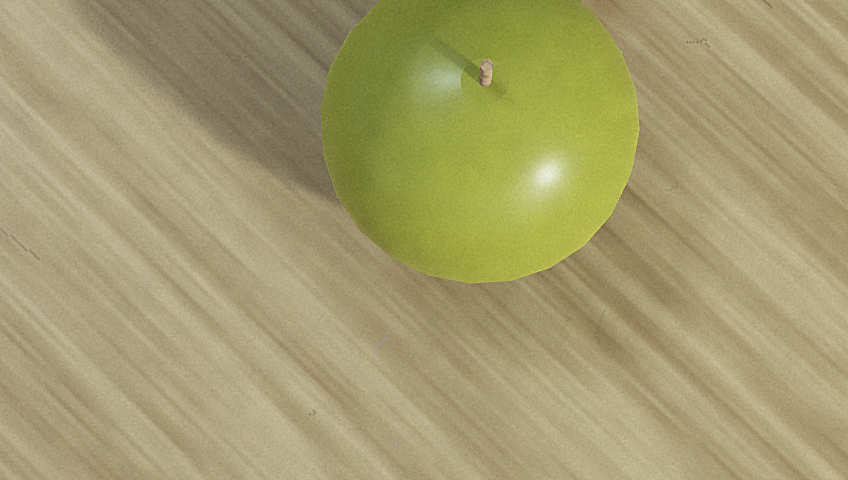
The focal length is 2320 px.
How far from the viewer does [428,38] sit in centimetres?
47.2

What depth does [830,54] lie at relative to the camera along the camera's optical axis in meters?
0.54

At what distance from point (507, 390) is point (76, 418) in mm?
96

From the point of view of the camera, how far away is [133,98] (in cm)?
53.1

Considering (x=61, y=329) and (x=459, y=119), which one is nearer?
(x=459, y=119)

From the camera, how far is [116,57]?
21.00 inches

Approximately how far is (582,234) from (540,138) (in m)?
0.03

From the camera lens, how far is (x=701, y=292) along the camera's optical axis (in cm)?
52.2

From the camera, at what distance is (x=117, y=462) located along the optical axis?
51.2 cm

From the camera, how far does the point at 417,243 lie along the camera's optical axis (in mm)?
480

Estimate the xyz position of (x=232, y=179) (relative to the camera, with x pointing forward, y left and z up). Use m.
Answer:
(0.527, 0.043, 0.014)

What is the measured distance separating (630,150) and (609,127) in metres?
0.01

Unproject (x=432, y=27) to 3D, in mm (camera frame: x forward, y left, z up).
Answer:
(473, -2, 43)

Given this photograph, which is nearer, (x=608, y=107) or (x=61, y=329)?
(x=608, y=107)

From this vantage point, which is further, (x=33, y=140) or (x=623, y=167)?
(x=33, y=140)

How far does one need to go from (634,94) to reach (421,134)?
0.05 metres

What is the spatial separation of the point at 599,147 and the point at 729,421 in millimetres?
78

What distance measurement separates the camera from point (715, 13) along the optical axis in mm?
538

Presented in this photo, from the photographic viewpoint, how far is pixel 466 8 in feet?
1.56

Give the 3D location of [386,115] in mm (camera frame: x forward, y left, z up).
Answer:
(471, 8, 25)
